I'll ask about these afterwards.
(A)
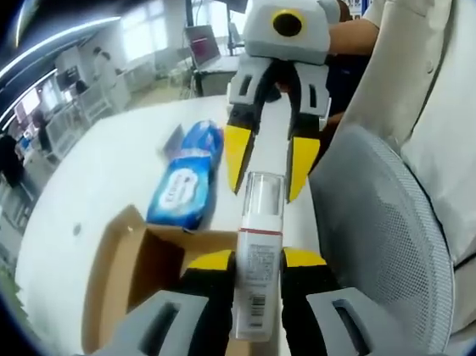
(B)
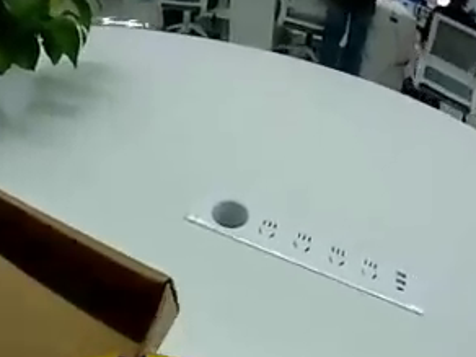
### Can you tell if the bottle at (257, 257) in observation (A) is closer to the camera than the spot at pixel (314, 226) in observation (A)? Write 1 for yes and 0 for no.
1

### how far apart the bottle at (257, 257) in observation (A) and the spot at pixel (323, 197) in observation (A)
I get 289 mm.

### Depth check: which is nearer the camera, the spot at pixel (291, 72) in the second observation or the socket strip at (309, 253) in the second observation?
The socket strip at (309, 253) in the second observation is nearer.

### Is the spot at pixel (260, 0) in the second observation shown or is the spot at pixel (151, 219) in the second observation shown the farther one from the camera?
The more distant is the spot at pixel (260, 0) in the second observation shown.

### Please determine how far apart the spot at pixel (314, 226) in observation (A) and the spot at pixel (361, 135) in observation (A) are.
Looks like 181 mm.

